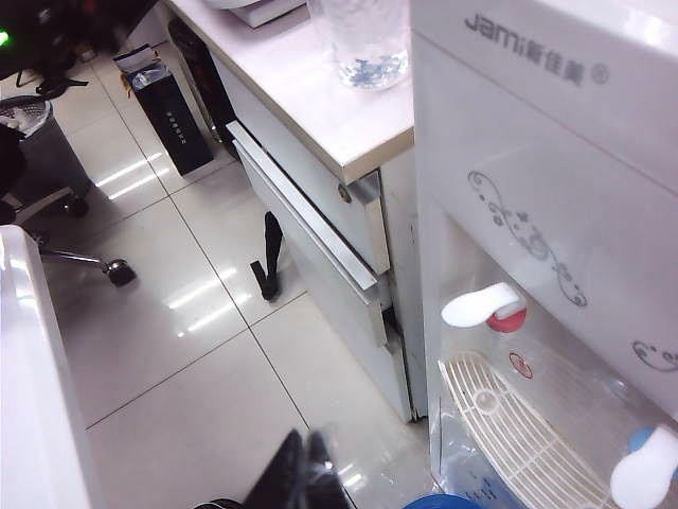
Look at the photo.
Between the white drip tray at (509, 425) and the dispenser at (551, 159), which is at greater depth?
the white drip tray
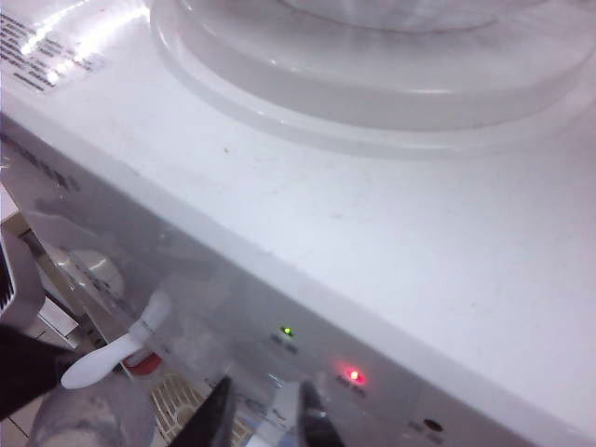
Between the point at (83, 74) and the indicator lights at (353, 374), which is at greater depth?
the point at (83, 74)
